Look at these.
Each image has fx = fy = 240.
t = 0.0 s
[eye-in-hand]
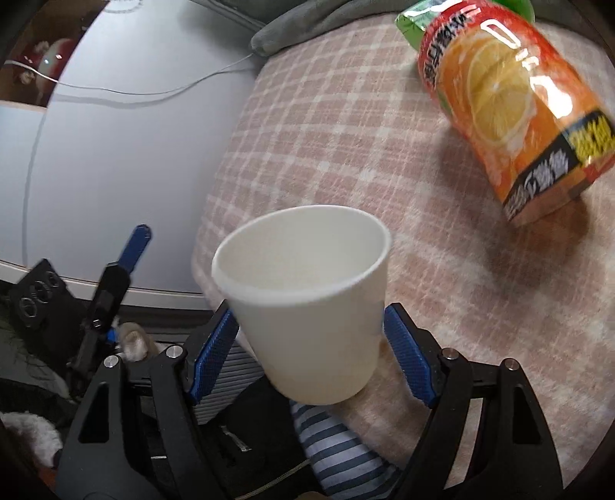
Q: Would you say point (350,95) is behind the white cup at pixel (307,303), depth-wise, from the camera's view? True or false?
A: true
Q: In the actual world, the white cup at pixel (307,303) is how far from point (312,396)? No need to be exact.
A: Straight-line distance, the white cup at pixel (307,303) to point (312,396): 7 centimeters.
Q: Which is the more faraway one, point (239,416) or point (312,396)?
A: Between point (239,416) and point (312,396), the one lying at greater depth is point (239,416).
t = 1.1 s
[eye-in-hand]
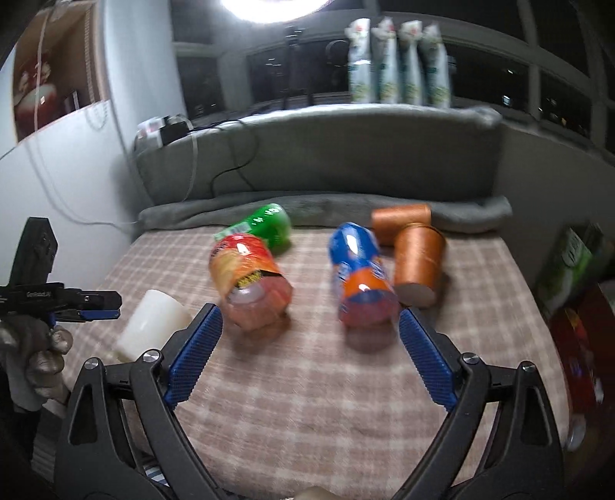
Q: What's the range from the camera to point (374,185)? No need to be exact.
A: From the lens, point (374,185) is about 41 centimeters away.
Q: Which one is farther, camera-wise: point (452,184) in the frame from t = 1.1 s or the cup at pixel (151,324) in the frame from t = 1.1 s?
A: Of point (452,184) in the frame from t = 1.1 s and the cup at pixel (151,324) in the frame from t = 1.1 s, the more remote from the camera is point (452,184) in the frame from t = 1.1 s.
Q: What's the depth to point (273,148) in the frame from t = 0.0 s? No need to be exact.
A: Point (273,148) in the frame from t = 0.0 s is at a depth of 25 centimeters.
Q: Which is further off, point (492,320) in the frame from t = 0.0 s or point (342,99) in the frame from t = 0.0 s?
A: Measured from the camera, the farther of point (492,320) in the frame from t = 0.0 s and point (342,99) in the frame from t = 0.0 s is point (342,99) in the frame from t = 0.0 s.
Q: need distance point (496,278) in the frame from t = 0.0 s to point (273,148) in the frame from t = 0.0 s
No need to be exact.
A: The direct distance between point (496,278) in the frame from t = 0.0 s and point (273,148) in the frame from t = 0.0 s works out to 24 centimeters.
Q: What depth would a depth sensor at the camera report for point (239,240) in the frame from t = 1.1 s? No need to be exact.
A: The distance between the lens and point (239,240) in the frame from t = 1.1 s is 28 centimeters.
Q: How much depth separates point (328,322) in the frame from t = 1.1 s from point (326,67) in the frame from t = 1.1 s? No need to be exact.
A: Behind point (328,322) in the frame from t = 1.1 s, at a greater camera distance, sits point (326,67) in the frame from t = 1.1 s, by 63 centimeters.
